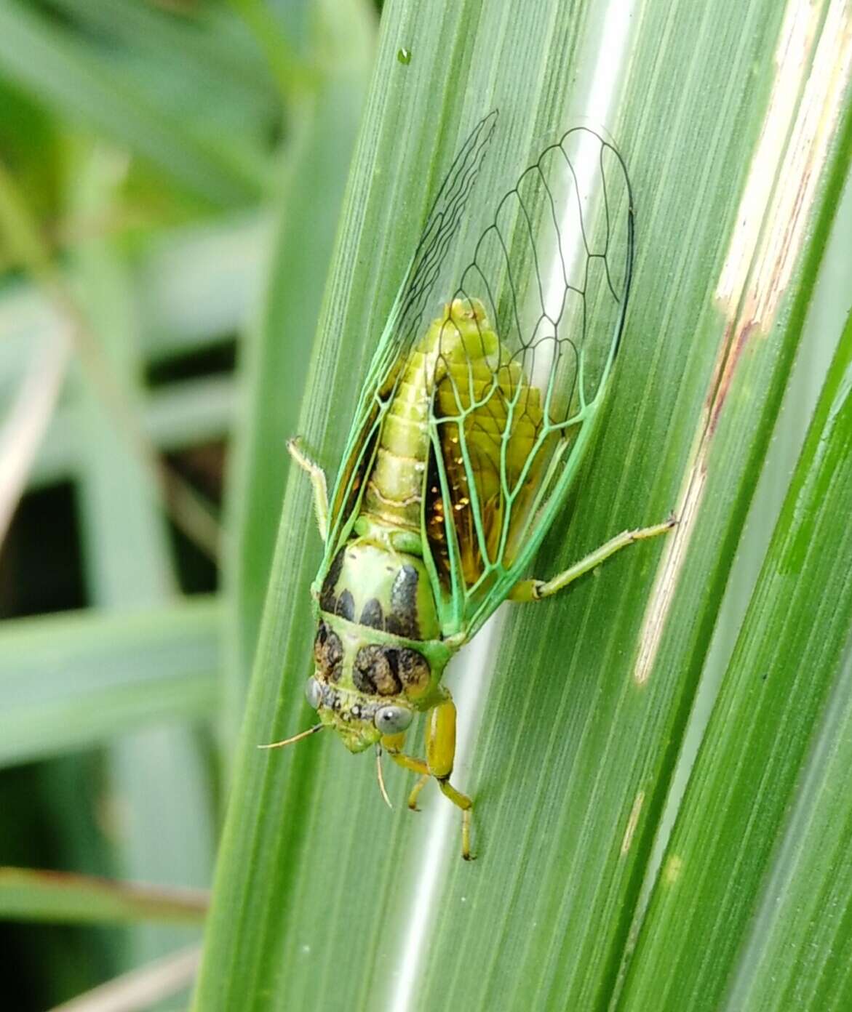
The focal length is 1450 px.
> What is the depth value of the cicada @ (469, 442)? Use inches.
1.9
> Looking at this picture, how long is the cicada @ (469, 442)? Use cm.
2.2
